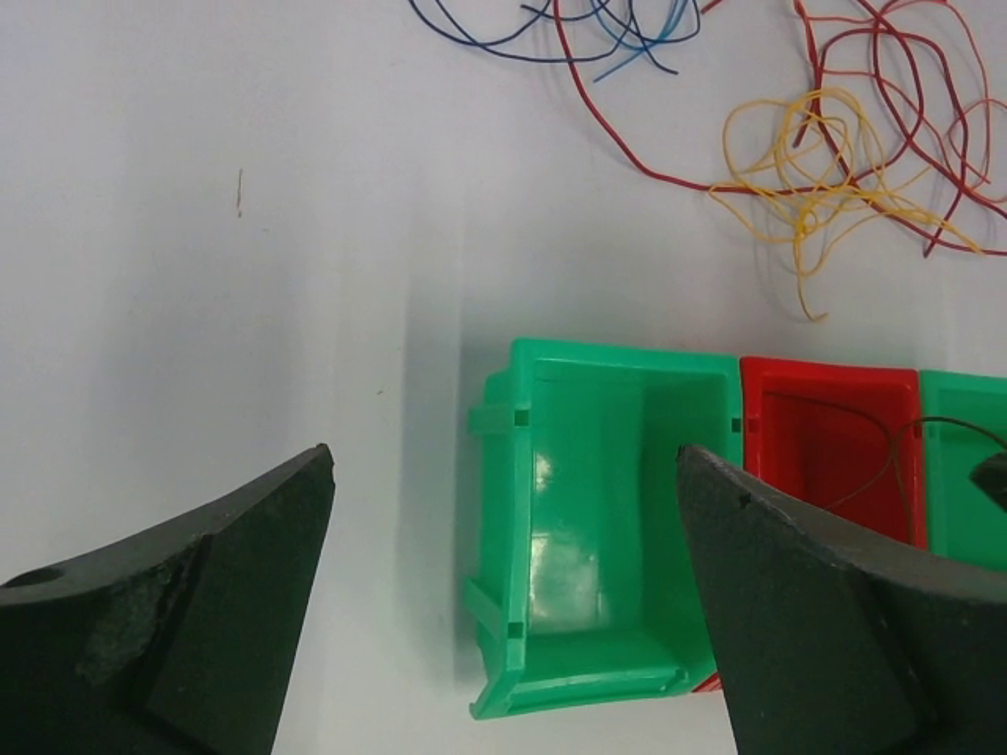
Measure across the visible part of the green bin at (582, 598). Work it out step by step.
Real size ≈ 17.6 cm
Edge pixels: (596, 701), (609, 346)
Size in the image = √((609 - 596)² + (701 - 346)²) = 355 px
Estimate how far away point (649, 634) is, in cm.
34.3
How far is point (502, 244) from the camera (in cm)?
35.4
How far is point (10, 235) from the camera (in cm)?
27.7
